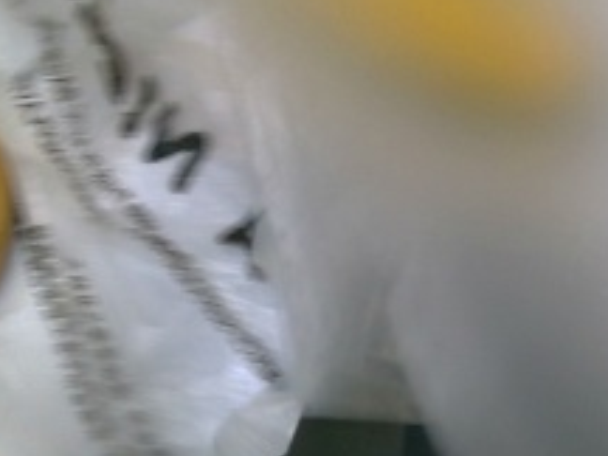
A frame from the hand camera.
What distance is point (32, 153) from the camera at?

5.2 in

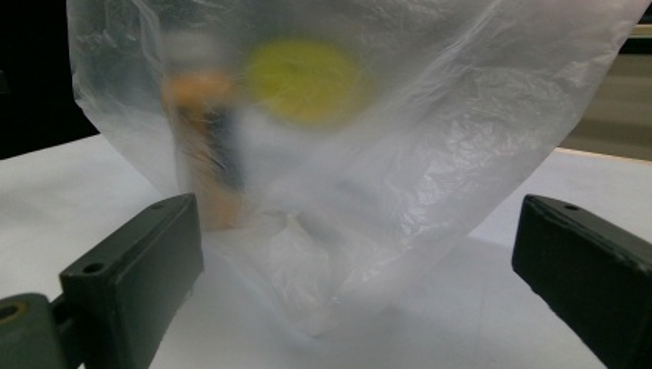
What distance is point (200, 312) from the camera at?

8.7 in

